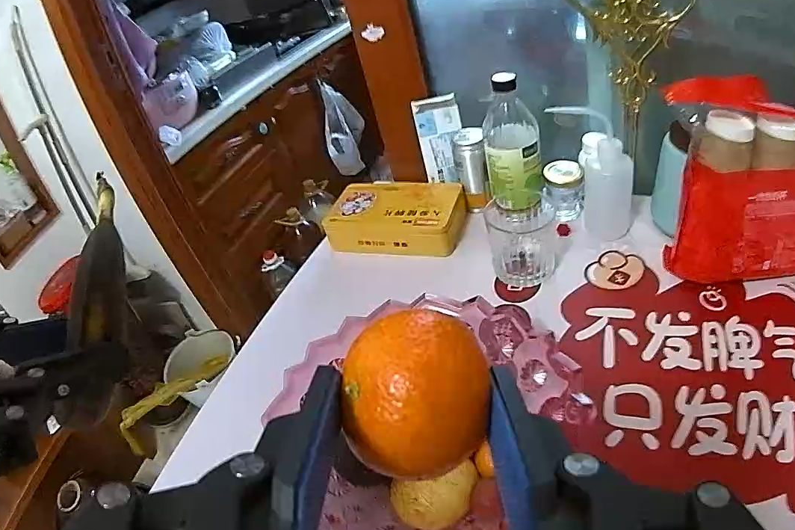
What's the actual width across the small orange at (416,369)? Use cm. 3.6cm
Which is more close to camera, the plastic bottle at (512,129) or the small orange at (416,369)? the small orange
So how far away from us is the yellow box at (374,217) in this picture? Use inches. 24.3in
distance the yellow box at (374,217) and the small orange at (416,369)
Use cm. 52.3cm
